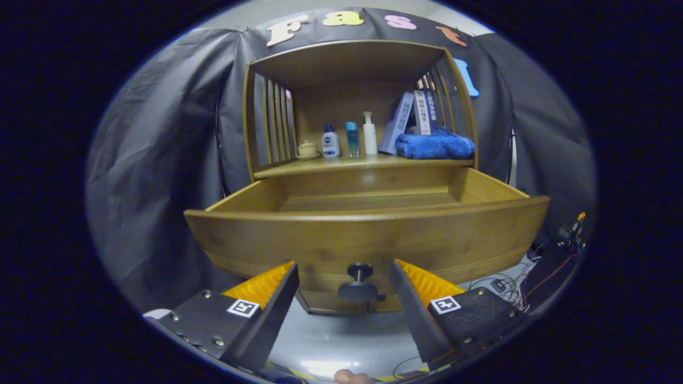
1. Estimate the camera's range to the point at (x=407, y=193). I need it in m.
About 0.47 m.
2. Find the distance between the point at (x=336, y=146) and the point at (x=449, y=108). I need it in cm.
They're about 41 cm apart.
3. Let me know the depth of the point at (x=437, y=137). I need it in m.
I'd say 0.33 m.
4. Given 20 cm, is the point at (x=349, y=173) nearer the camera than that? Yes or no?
No.
